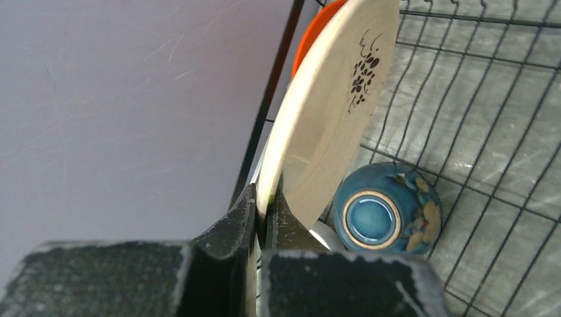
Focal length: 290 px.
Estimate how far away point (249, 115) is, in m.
0.474
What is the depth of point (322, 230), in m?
0.391
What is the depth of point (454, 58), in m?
0.329
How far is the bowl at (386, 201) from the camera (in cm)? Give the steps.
Actual size ~ 11.4 cm
Edges: (333, 206), (441, 209)
Size in pixels = sqrt((441 - 333)**2 + (209 - 206)**2) = 108 px
Depth = focal length * actual size / size in pixels = 290 * 11.4 / 108 = 30.6 cm
